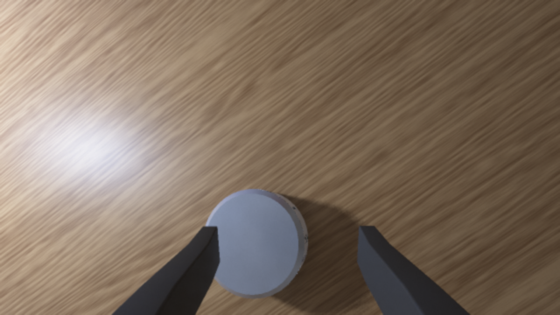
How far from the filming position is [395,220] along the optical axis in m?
0.241

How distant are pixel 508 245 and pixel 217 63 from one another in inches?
11.92

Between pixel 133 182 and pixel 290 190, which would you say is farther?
pixel 133 182

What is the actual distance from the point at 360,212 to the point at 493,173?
4.32 inches

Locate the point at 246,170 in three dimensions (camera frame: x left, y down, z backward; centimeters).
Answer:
(3.2, 1.2, -27.5)

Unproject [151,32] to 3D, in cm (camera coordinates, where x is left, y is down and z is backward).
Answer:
(14.4, -14.0, -32.5)

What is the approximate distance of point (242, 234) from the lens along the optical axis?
0.756 ft

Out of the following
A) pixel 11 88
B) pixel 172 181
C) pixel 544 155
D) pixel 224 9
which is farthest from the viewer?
pixel 11 88

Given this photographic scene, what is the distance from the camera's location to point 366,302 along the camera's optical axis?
23.6cm

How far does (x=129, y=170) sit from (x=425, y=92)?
0.973 ft

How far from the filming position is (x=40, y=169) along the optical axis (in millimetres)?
326

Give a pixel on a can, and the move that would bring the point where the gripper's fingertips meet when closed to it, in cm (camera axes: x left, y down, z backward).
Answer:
(258,242), offset (2.1, 2.1, -7.6)

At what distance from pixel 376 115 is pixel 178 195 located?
20.2cm

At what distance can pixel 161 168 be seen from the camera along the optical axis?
0.294 m

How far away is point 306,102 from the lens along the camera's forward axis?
0.274m

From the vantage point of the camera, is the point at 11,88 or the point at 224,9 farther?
the point at 11,88

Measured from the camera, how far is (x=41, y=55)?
1.161 ft

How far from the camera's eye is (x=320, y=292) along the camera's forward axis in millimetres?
244
